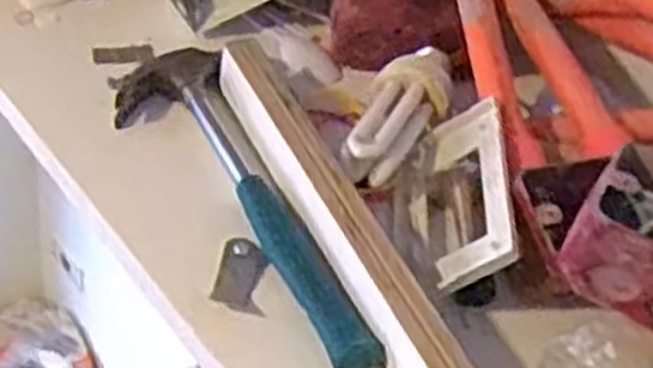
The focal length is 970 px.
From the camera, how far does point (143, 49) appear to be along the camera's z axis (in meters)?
0.633

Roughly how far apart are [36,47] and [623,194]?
41.0cm

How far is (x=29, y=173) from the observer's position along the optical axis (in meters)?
1.823

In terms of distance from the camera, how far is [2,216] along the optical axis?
188.3cm

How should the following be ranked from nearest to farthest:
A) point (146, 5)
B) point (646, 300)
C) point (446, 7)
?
point (646, 300) < point (446, 7) < point (146, 5)

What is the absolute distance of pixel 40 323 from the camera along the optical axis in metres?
1.895

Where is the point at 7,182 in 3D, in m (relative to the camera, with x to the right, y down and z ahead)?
(-0.629, -0.002, 1.845)

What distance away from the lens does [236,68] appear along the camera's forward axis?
1.941 ft

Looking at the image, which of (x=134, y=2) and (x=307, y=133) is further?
(x=134, y=2)

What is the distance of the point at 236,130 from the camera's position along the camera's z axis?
586 millimetres

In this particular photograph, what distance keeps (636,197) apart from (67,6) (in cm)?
41.9

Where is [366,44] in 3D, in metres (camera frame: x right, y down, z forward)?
(0.024, -0.090, 0.633)

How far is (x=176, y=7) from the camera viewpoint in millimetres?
669

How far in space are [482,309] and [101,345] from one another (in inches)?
60.70

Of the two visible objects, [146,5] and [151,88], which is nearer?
[151,88]

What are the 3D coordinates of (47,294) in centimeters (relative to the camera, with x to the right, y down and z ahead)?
(-56.9, 22.6, 191.8)

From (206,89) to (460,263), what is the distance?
211 mm

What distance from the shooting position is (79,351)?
188.6 centimetres

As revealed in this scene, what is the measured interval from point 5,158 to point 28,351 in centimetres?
39.0

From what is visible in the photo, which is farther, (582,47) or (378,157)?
(582,47)

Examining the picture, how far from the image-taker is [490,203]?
505 millimetres

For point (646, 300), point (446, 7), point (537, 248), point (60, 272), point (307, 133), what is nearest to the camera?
point (646, 300)

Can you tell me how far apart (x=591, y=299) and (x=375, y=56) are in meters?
0.241
